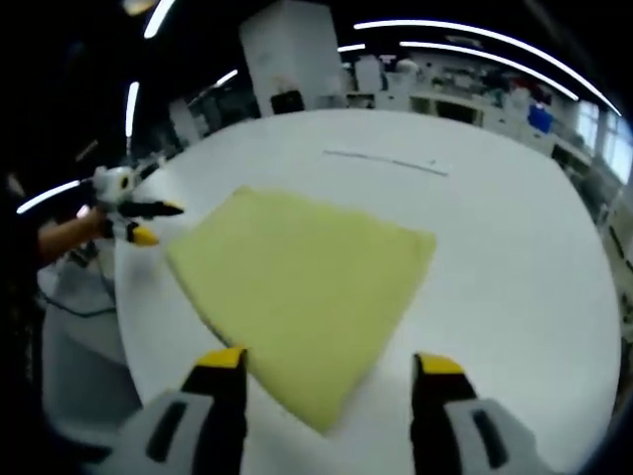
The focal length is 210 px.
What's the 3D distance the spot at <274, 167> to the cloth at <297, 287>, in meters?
0.350 meters
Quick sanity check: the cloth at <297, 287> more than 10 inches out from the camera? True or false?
false
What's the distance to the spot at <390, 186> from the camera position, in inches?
12.5 inches
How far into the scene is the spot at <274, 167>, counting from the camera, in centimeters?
46.8 centimeters
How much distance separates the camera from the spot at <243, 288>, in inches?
8.6 inches
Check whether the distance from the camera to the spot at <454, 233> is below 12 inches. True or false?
true
